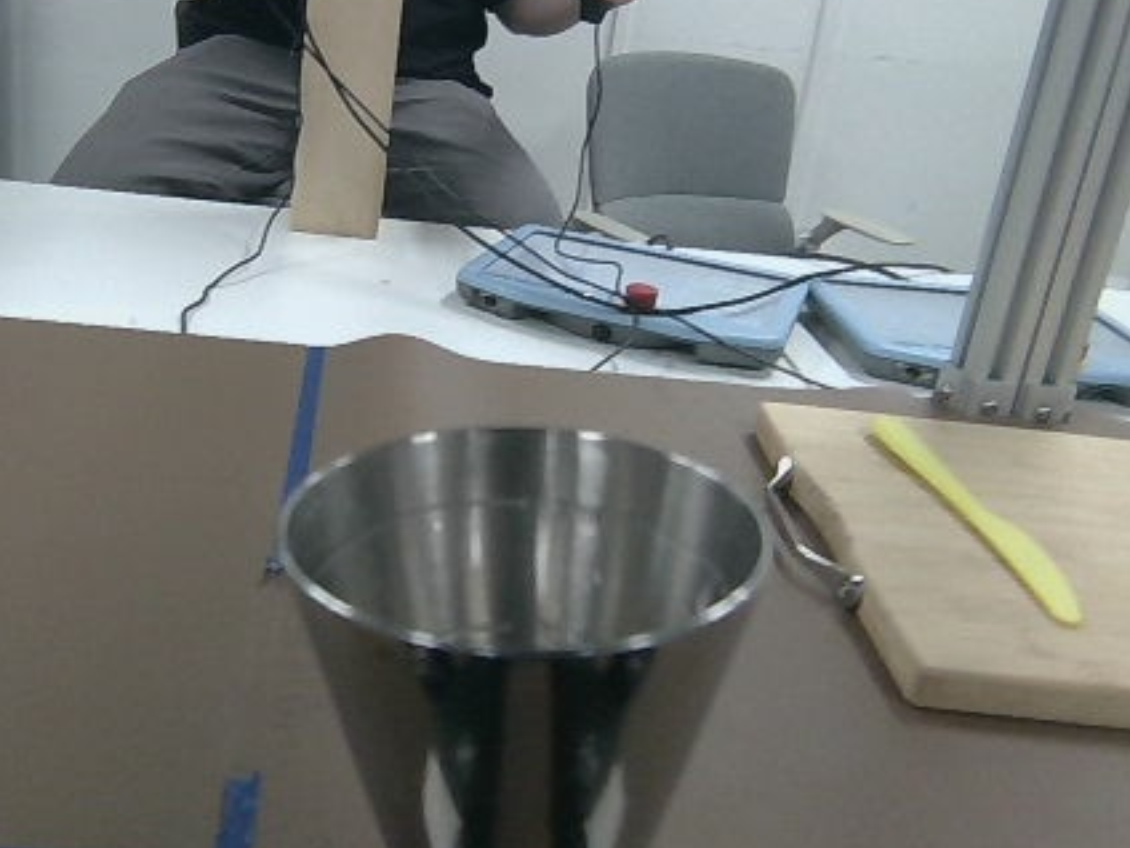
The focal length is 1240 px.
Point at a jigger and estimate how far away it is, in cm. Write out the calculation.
Pixel: (561, 729)
Endpoints: (329, 684), (718, 684)
Size in pixels = 718 − 329 = 389 px
True size ≈ 5.9 cm
Depth = focal length × true size ÷ size in pixels = 1240 × 5.9 ÷ 389 = 18.8 cm
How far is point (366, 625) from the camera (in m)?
0.177
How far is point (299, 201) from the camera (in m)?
1.292
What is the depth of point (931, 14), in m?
2.531
